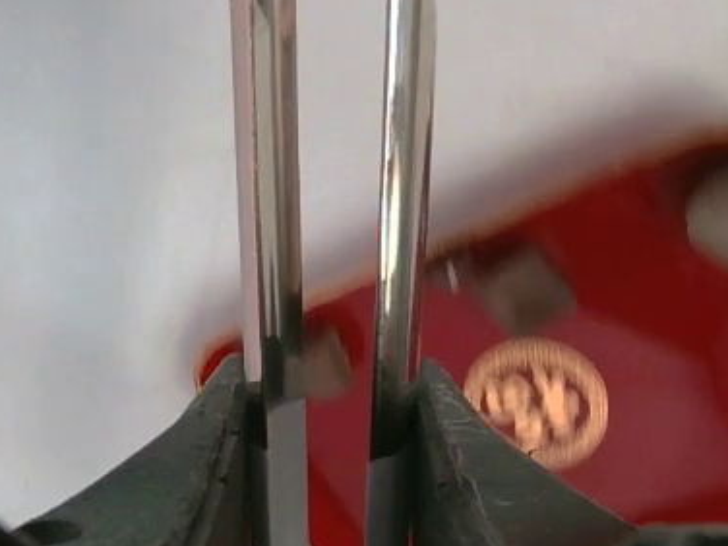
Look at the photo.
line length the point at (70,361) to the red rounded plastic tray @ (727,426) (centimetres)	28.0
line length the point at (2,78) to the point at (473,390) (centimetres)	22.2
line length the point at (140,510) to the point at (35,171) (centimetres)	29.0
line length the point at (583,72) to the point at (179,204) (centimetres)	16.1
measured depth of the red rounded plastic tray @ (727,426) (centimetres)	31.5
the point at (140,510) distance from viewpoint (centimetres)	8.0
depth at the point at (35,171) (centimetres)	33.9
